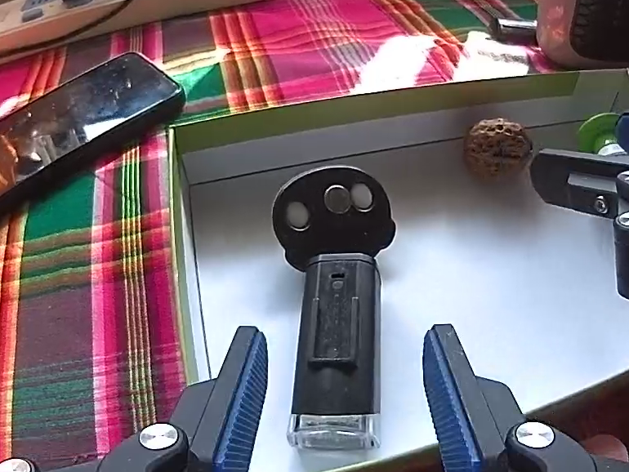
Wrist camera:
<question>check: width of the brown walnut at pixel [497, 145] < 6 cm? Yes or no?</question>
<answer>yes</answer>
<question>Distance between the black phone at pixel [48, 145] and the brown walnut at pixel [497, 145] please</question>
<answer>roughly 22.4 cm</answer>
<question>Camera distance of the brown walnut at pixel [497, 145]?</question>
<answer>roughly 21.3 cm</answer>
